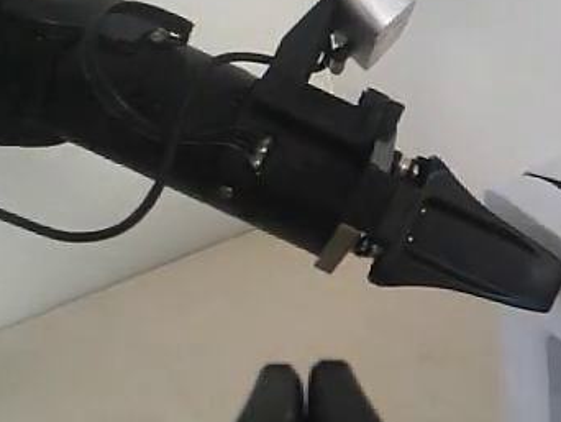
**Which is the far one, the spot at (72, 64) or the spot at (128, 296)?**
The spot at (128, 296)

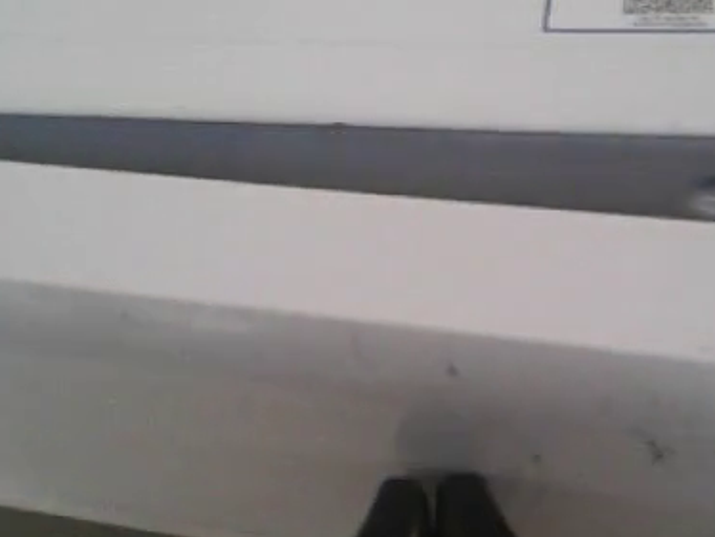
**Which is the far one, the spot at (138, 406) or the spot at (666, 478)?**
The spot at (138, 406)

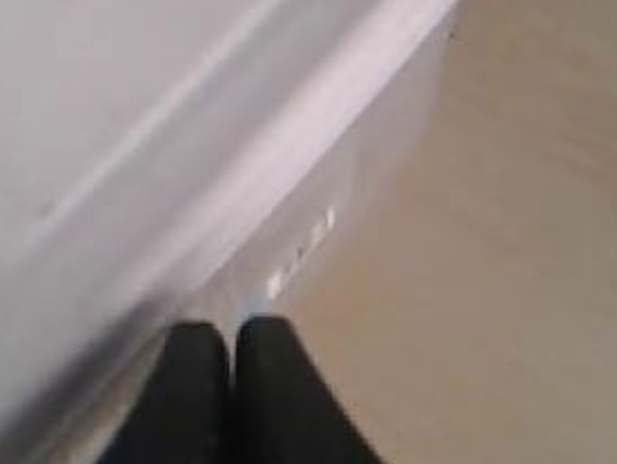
**Which is the far one, the spot at (18, 105) or the spot at (571, 50)?**
The spot at (571, 50)

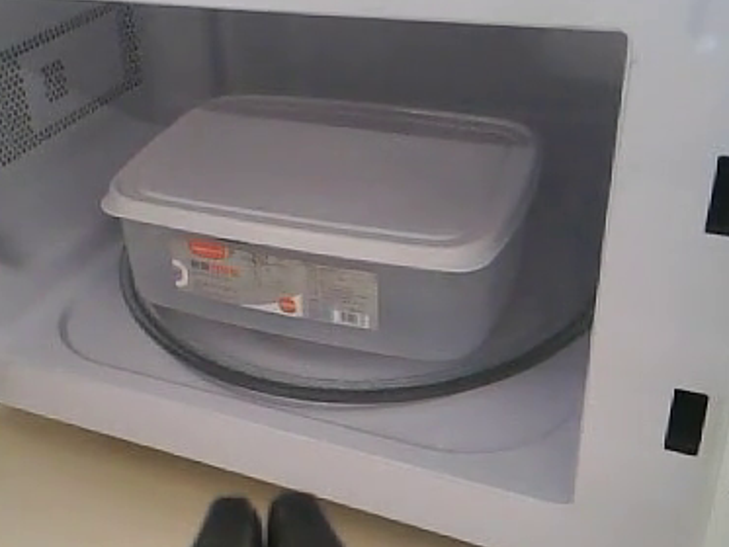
**Which is the far one, the spot at (12, 409) or the spot at (444, 485)?**
The spot at (12, 409)

